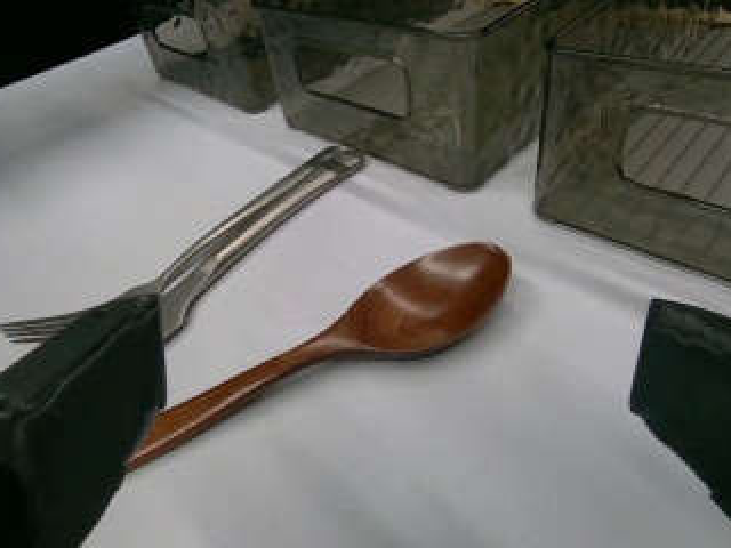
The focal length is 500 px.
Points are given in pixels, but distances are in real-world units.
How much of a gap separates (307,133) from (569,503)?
0.252 metres

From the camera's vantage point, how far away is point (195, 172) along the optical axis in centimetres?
30.1

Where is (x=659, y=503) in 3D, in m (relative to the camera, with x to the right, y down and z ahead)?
(0.079, 0.062, 0.135)

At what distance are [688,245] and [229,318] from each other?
181 mm

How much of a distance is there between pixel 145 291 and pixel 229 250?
43mm

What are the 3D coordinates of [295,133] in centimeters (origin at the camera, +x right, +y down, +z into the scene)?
(-4.5, -9.0, 31.8)

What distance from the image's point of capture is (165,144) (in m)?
0.335

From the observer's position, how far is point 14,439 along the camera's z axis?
5.3 cm

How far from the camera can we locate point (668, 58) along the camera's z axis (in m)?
0.299

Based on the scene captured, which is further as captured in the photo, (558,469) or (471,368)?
(471,368)

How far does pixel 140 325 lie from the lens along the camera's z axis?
0.075m

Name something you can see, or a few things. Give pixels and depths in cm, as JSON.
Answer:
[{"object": "brown wooden spoon", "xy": [412, 304], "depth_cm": 18.0}, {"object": "metal fork", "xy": [241, 236], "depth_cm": 24.2}]

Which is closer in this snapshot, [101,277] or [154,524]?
[154,524]

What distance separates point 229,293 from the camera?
21.9cm

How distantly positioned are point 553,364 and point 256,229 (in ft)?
0.486

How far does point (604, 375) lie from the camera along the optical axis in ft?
0.542

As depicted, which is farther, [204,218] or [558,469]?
[204,218]

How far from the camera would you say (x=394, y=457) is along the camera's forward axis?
15.5 cm
